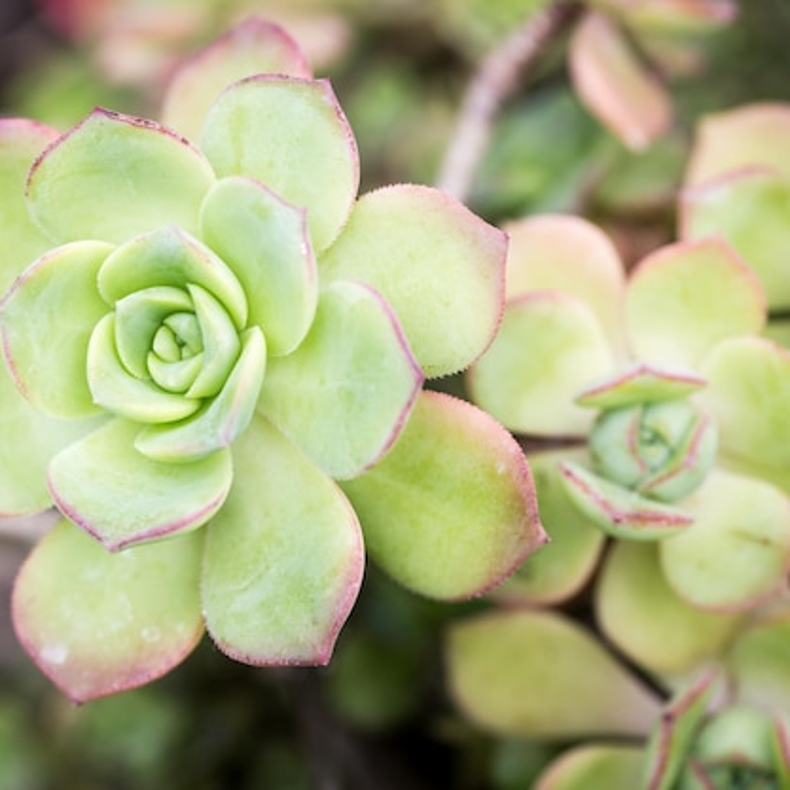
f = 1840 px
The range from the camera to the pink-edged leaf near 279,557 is 10.4 inches.
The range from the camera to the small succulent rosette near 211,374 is 10.3 inches.
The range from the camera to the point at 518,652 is 12.0 inches.
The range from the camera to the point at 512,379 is 11.3 inches.
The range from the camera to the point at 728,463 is 11.4 inches.
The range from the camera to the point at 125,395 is 10.5 inches.
